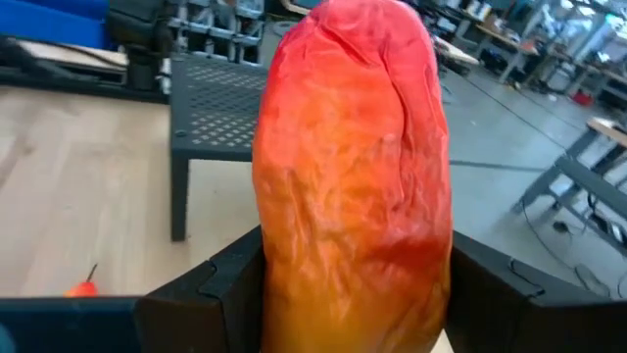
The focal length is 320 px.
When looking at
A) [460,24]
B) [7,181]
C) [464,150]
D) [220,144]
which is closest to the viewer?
[220,144]

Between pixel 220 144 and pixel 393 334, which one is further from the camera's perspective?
pixel 220 144

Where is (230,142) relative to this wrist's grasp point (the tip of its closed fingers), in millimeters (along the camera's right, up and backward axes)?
(-93, 53, -202)

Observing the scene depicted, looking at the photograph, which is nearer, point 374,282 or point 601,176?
point 374,282

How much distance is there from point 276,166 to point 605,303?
0.062 m

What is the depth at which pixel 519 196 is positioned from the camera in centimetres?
278.4

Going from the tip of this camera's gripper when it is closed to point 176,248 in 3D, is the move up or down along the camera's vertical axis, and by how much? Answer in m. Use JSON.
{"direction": "down", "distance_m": 0.061}

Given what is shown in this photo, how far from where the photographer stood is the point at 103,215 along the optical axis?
358 mm

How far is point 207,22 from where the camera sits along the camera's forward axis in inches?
76.15

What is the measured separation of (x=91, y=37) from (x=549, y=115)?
6172 millimetres

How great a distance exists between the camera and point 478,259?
2.91 inches

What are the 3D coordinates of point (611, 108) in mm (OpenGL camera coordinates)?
(4859, 1136, -5129)

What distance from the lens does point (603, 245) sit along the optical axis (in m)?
2.561

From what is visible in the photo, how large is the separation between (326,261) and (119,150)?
0.471 m

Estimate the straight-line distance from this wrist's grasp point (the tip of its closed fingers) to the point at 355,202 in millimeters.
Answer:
41

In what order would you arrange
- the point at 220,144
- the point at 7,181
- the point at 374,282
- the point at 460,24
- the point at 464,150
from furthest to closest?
1. the point at 460,24
2. the point at 464,150
3. the point at 7,181
4. the point at 220,144
5. the point at 374,282

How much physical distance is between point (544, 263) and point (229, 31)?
2.589m

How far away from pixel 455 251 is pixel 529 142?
472.8 centimetres

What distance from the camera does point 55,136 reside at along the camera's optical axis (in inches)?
16.69

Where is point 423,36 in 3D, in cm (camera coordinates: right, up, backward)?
(2.8, 3.6, -8.1)

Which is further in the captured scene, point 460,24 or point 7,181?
point 460,24

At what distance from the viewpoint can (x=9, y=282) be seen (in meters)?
0.278

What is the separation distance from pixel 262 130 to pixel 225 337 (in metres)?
0.046

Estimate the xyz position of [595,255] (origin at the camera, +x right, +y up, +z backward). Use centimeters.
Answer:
(214.9, -59.5, -240.0)

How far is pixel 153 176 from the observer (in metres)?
0.426

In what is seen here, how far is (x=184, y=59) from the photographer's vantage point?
0.416 meters

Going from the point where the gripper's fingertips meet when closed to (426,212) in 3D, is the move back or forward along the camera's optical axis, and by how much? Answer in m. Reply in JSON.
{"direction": "back", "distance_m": 0.036}
